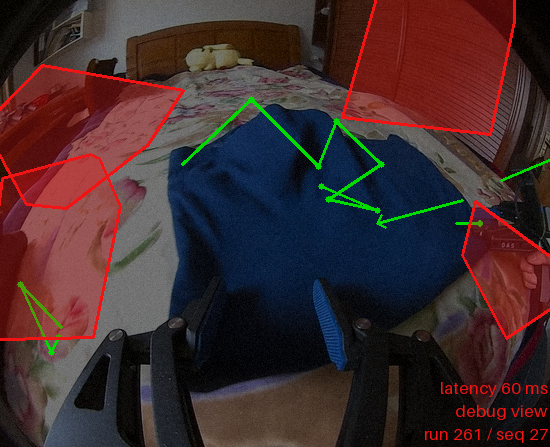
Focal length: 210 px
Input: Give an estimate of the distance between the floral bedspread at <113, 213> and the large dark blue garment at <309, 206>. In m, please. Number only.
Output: 0.25
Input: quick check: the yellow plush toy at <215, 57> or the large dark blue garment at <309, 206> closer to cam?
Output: large dark blue garment
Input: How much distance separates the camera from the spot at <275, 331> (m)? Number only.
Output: 0.12
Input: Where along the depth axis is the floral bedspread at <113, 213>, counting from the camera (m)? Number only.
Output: 0.22
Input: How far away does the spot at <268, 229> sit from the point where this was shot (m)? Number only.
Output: 0.19
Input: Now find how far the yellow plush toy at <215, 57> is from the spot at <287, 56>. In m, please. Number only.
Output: 0.67
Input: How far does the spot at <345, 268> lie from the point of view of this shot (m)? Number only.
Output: 0.16
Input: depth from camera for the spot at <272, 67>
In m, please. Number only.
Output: 1.35
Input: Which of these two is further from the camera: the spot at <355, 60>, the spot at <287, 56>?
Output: spot at <287, 56>
